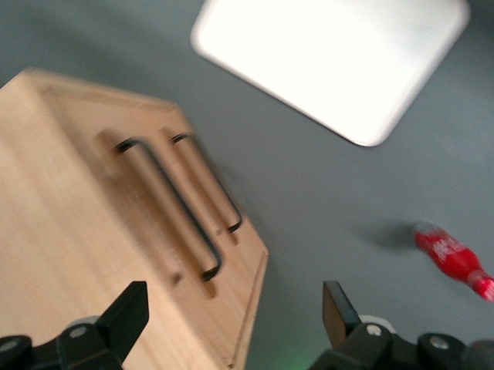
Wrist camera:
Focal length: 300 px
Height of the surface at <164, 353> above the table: 343 mm
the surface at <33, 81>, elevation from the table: 330 mm
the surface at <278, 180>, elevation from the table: 0 mm
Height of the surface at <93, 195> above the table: 338 mm
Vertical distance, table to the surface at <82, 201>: 338 mm
